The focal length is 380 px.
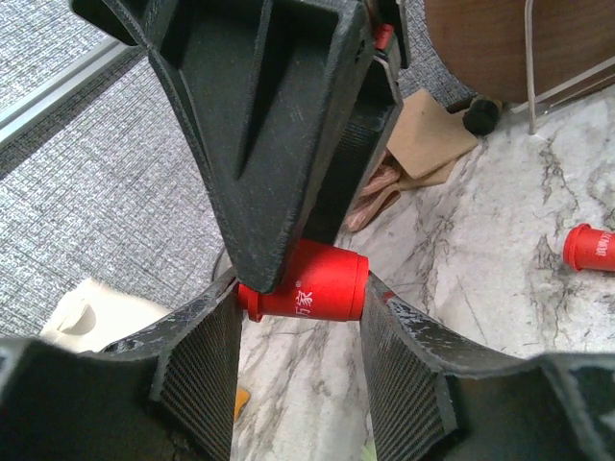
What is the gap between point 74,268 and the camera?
0.593 metres

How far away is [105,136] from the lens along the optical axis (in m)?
0.660

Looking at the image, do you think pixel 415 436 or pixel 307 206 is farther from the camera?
pixel 307 206

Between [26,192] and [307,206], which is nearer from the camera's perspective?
[307,206]

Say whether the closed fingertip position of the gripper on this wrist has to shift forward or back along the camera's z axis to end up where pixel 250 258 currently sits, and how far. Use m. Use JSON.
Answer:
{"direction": "back", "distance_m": 0.040}

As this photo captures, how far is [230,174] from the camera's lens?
110 mm

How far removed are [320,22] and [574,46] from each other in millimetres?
414

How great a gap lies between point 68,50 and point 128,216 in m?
0.300

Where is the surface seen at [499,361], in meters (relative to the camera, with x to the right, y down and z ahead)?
(0.033, 0.023, 0.065)

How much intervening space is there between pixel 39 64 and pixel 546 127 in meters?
0.747

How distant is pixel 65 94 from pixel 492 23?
0.631 metres

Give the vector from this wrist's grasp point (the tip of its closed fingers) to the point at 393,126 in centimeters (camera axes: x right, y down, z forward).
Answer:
(4.2, -6.2, 0.8)

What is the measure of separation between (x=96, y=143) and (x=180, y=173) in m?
0.152

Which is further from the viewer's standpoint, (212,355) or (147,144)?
(147,144)

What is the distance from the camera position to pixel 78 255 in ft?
1.970

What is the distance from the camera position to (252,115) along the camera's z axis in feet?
0.335

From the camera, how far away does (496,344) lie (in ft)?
0.994

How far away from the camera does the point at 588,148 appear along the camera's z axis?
364 mm

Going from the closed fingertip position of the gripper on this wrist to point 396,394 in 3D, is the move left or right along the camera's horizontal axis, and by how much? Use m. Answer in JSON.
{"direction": "right", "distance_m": 0.026}

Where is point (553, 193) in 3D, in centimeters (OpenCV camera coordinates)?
(23.8, -3.7, 36.0)

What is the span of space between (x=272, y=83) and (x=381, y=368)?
0.080m

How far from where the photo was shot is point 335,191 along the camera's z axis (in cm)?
15.5

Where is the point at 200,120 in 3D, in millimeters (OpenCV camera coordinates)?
(-32, -33, 112)

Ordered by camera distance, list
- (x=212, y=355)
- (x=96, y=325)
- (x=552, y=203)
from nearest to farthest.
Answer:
(x=212, y=355)
(x=552, y=203)
(x=96, y=325)

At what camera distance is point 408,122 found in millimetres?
567

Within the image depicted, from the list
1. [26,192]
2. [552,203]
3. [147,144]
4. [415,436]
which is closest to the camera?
[415,436]

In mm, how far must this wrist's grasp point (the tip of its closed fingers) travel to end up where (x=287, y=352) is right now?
383
